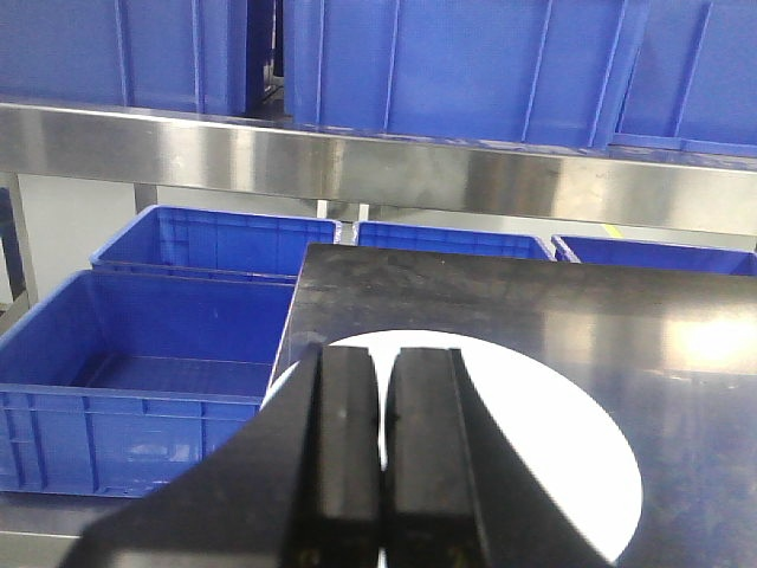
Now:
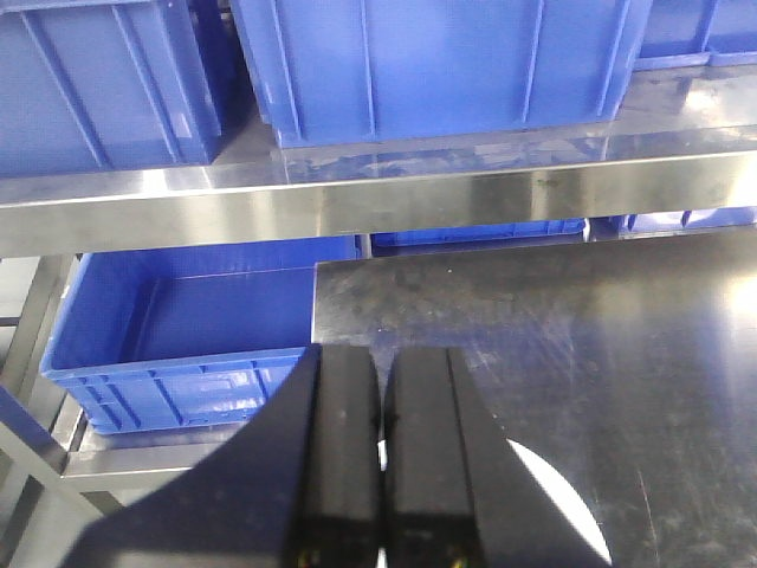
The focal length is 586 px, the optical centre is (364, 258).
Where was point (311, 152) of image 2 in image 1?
[327, 125]
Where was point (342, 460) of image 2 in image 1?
on the gripper
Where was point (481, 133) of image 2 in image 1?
[484, 141]
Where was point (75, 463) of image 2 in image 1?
out of view
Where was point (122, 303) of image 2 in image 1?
[67, 361]
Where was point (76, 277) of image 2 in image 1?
[32, 310]
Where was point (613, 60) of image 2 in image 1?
[604, 88]
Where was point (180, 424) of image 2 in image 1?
[94, 491]
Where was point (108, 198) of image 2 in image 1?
[126, 115]
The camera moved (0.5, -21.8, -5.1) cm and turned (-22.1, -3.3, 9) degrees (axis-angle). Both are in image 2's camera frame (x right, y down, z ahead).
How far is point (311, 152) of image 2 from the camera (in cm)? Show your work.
Match in image 1: (327, 125)
Lens distortion: small
Corrected for the turn = (327, 125) rotated by (22.1, 3.3, -9) degrees = (313, -142)
Disparity in y = -142 - 152 = -294 px
Pixels from centre = -142 - 258 = -400 px
Depth = (focal length × move down - pixels from centre × move ahead) / disparity = (586 × (-21.8) - (-400) × (-5.1)) / (-294) = (-12774.8 - 2040) / (-294) = -14814.8 / (-294) = 50.4 cm
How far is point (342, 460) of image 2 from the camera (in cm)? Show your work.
Match in image 1: it moves with the camera, so can't triangulate
Estimated depth ≈ 8.7 cm
